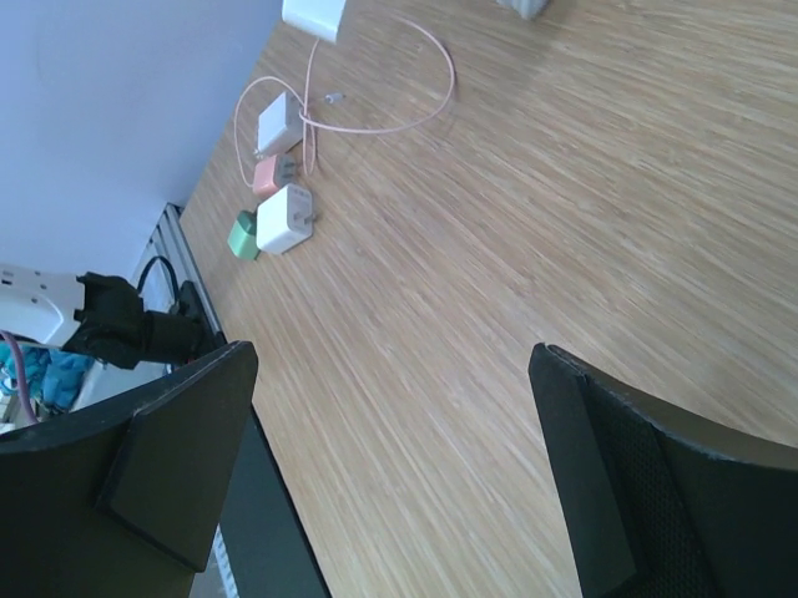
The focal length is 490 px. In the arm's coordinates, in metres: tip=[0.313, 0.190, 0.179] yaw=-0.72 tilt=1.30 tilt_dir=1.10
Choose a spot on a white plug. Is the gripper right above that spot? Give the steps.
White plug: pixel (287, 212)
Going straight down, the gripper lands at: (596, 406)
Gap right in the picture ≈ -0.267 m
Gap up in the picture ≈ 0.203 m
Picture right, in the arm's axes = (cos(yaw), sin(yaw)) = (cos(-0.72), sin(-0.72)) = (0.752, -0.659)
Picture up, in the arm's axes = (-sin(yaw), cos(yaw)) = (0.659, 0.752)
Move = gap right · picture right + gap up · picture up = -0.267 · (0.752, -0.659) + 0.203 · (0.659, 0.752) = (-0.067, 0.329) m
Target = tip + move = (0.313, 0.190) + (-0.067, 0.329) = (0.246, 0.519) m
Length of the move = √((-0.067)² + 0.329²) = 0.336 m
Lined up (within 0.02 m)? 0.336 ≥ 0.02, so no
